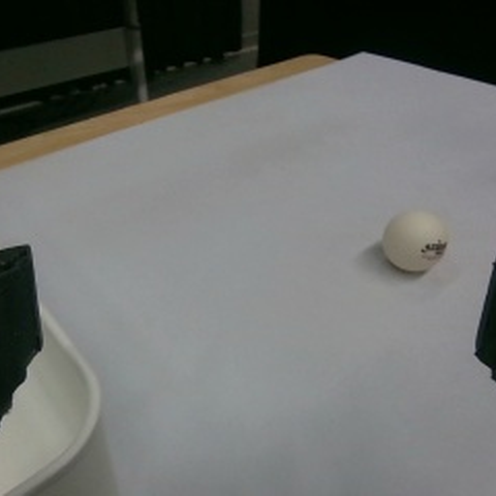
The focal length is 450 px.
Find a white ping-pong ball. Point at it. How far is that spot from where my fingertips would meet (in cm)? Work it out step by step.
Where the fingertips would meet: at (255, 278), depth ~ 11.4 cm
White ping-pong ball: at (416, 232), depth ~ 27.9 cm
Forward = object depth - fingertip depth = 27.9 - 11.4 = 16.5 cm
Right of the fingertips ~ 11.5 cm
Down from the fingertips ~ -1.7 cm
Distance = sqrt(forward**2 + right**2 + down**2) = sqrt(16.5**2 + 11.5**2 + (-1.7)**2) = 20.2 cm
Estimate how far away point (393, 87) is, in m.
0.570
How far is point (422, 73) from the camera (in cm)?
61.4
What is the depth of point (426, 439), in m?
0.211
